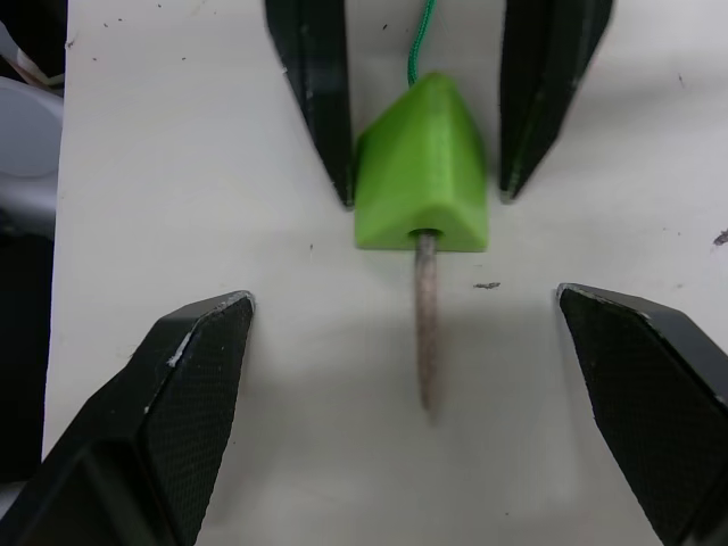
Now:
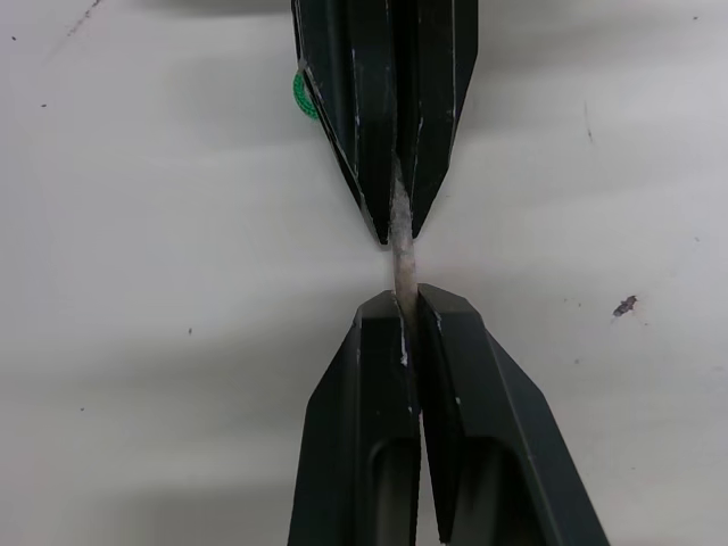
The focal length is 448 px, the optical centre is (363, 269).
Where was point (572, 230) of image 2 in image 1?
[668, 164]
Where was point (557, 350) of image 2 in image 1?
[659, 272]
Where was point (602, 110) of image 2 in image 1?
[693, 56]
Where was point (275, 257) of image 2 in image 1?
hidden
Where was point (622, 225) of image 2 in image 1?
[719, 160]
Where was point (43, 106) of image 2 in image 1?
[183, 60]
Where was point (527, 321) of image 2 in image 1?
[627, 244]
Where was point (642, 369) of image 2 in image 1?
out of view
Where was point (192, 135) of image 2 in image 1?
hidden
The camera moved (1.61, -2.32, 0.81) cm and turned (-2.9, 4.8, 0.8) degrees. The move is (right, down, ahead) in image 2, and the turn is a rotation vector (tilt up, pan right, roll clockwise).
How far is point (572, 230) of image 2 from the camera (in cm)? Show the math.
In image 1: (668, 164)
Lens distortion: small
Without the rotation = (668, 164) rotated by (2.9, -4.8, -0.8) degrees = (618, 142)
Disparity in y = 142 − 230 = -88 px
Pixels from centre = 142 − 269 = -127 px
Depth = (focal length × move down − pixels from centre × move ahead) ÷ disparity = (448 × (-2.32) − (-127) × 0.81) ÷ (-88) = (-1039.36 − (-102.87)) ÷ (-88) = -936.49 ÷ (-88) = 10.6 cm
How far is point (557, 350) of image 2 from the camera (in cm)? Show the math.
In image 1: (659, 272)
Lens distortion: small
Without the rotation = (659, 272) rotated by (2.9, -4.8, -0.8) degrees = (608, 246)
Disparity in y = 246 − 350 = -104 px
Pixels from centre = 246 − 269 = -23 px
Depth = (focal length × move down − pixels from centre × move ahead) ÷ disparity = (448 × (-2.32) − (-23) × 0.81) ÷ (-104) = (-1039.36 − (-18.63)) ÷ (-104) = -1020.73 ÷ (-104) = 9.8 cm
